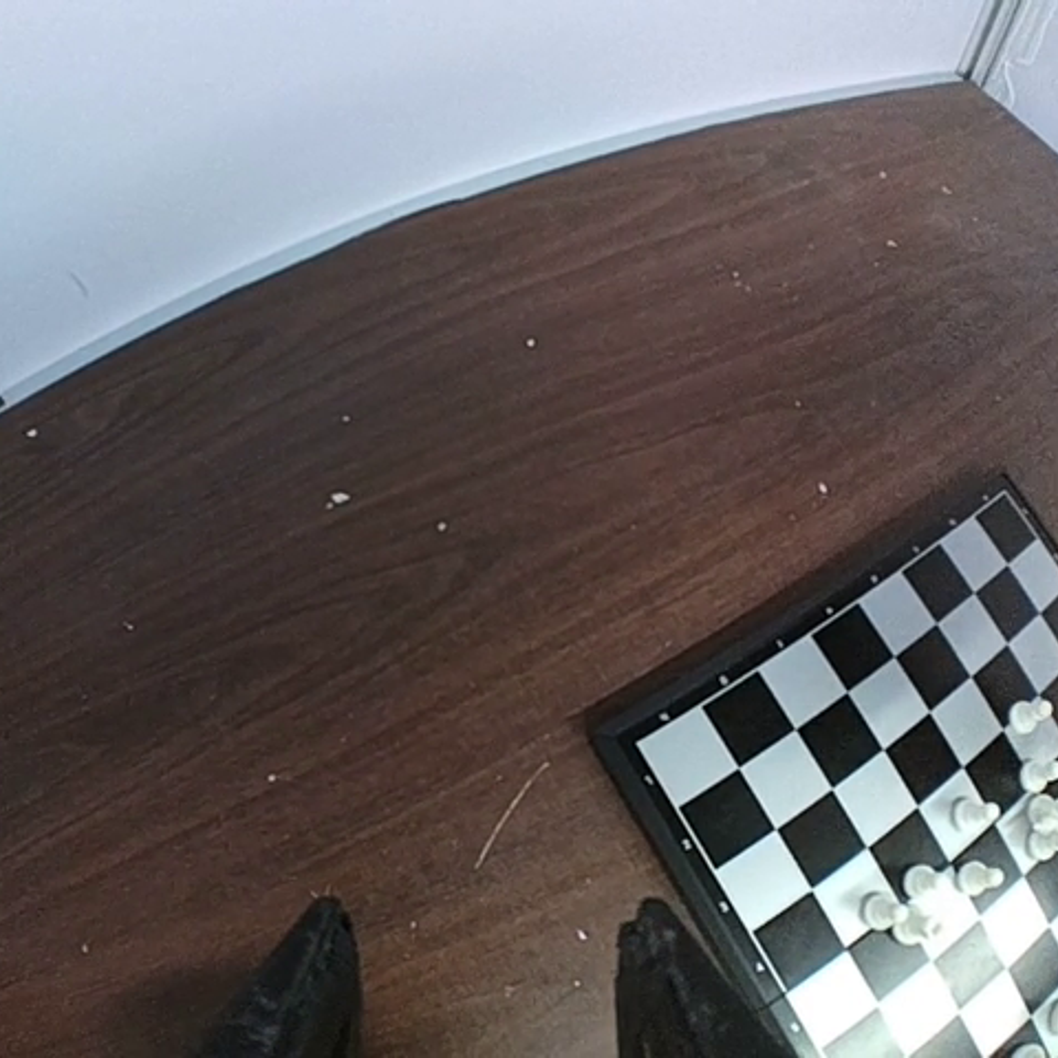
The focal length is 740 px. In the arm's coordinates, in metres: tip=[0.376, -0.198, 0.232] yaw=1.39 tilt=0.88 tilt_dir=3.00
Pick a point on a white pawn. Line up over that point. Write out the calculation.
White pawn: pixel (1026, 715)
Spot straight below the gripper: (515, 904)
Gap right in the picture: about 0.252 m
Gap up in the picture: about 0.062 m
Picture right, in the arm's axes = (cos(yaw), sin(yaw)) = (cos(1.39), sin(1.39)) = (0.180, 0.984)
Picture up, in the arm's axes = (-sin(yaw), cos(yaw)) = (-0.984, 0.180)
Move = gap right * picture right + gap up * picture up = 0.252 * (0.180, 0.984) + 0.062 * (-0.984, 0.180) = (-0.016, 0.259) m
New position = tip + move = (0.376, -0.198) + (-0.016, 0.259) = (0.360, 0.061) m
Distance to move = sqrt((-0.016)^2 + 0.259^2) = 0.259 m
Already lined up (within 0.02 m)? 0.259 >= 0.02, so no
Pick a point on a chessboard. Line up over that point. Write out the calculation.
Chessboard: pixel (796, 770)
Spot straight below the gripper: (515, 904)
Gap right in the picture: about 0.123 m
Gap up in the picture: about 0.050 m
Picture right, in the arm's axes = (cos(yaw), sin(yaw)) = (cos(1.39), sin(1.39)) = (0.180, 0.984)
Picture up, in the arm's axes = (-sin(yaw), cos(yaw)) = (-0.984, 0.180)
Move = gap right * picture right + gap up * picture up = 0.123 * (0.180, 0.984) + 0.050 * (-0.984, 0.180) = (-0.027, 0.130) m
New position = tip + move = (0.376, -0.198) + (-0.027, 0.130) = (0.349, -0.068) m
Distance to move = sqrt((-0.027)^2 + 0.130^2) = 0.133 m
Already lined up (within 0.02 m)? 0.133 >= 0.02, so no
